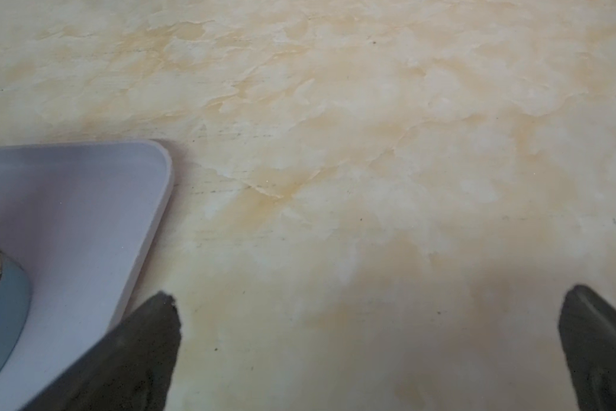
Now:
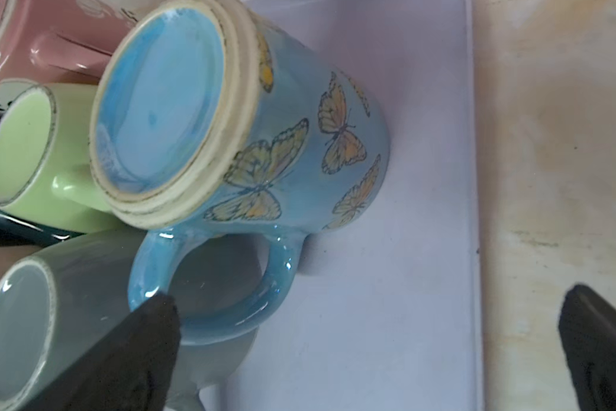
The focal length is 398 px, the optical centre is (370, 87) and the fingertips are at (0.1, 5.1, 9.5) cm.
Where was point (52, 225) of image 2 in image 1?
out of view
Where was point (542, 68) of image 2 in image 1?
[215, 261]
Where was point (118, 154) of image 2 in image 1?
out of view
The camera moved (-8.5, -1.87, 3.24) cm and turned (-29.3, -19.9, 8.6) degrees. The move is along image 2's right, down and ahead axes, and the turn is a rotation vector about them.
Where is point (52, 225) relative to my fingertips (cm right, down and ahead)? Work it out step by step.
Match in image 1: out of view, so can't triangulate
Depth ≈ 20.7 cm
Right of the camera ≈ -16.6 cm
Down from the camera ≈ 6.7 cm
From the fingertips = (right, down, depth) − fingertips = (-16.6, 6.7, 20.7) − (0.1, 5.1, 9.5) = (-16.7, 1.6, 11.2) cm
Would the fingertips close on that exact spot? no
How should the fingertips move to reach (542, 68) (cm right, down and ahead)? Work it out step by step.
Match in image 1: (215, 261)
Lens distortion: small
Without the rotation = (215, 261) rotated by (29.3, 19.9, -8.6) degrees = (378, 51)
Shift in x = 378 − 542 = -164 px
Pixels from centre = 378 − 370 = 8 px
Depth = (focal length × move right − pixels from centre × move ahead) ÷ shift = (398 × (-8.5) − 8 × 3.24) ÷ (-164) = (-3383 − 25.92) ÷ (-164) = -3408.92 ÷ (-164) = 20.8 cm
Right of the camera = (x − centre x) × depth ÷ focal length = (542 − 370) × 20.8 ÷ 398 = 9.0 cm
Down from the camera = (y − centre y) × depth ÷ focal length = (68 − 87) × 20.8 ÷ 398 = -1.0 cm
From the fingertips = (right, down, depth) − fingertips = (9.0, -1.0, 20.8) − (0.1, 5.1, 9.5) = (8.9, -6.1, 11.3) cm
Would the fingertips close on that exact spot? no
